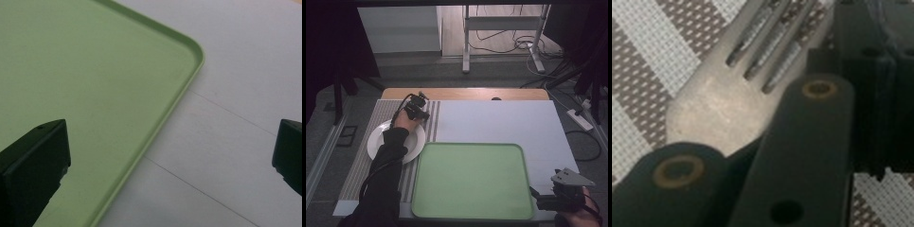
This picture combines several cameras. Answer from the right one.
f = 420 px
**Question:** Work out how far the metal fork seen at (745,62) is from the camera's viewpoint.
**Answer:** 10.9 cm from the camera.

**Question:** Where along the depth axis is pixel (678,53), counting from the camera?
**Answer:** I'd say 11.2 cm.

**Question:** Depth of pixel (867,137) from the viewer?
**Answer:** The camera is 8.7 cm from pixel (867,137).

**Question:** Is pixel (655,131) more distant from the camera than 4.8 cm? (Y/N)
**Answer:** Y

